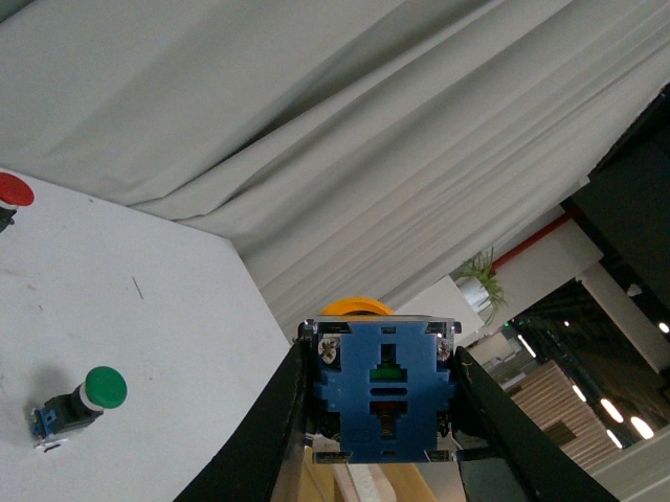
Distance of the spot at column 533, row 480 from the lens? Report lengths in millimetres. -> 62 millimetres.
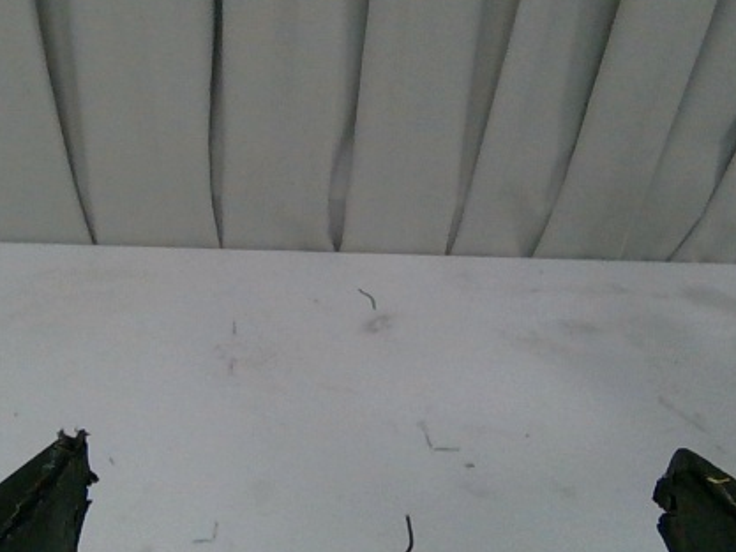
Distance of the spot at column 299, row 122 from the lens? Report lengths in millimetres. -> 605 millimetres.
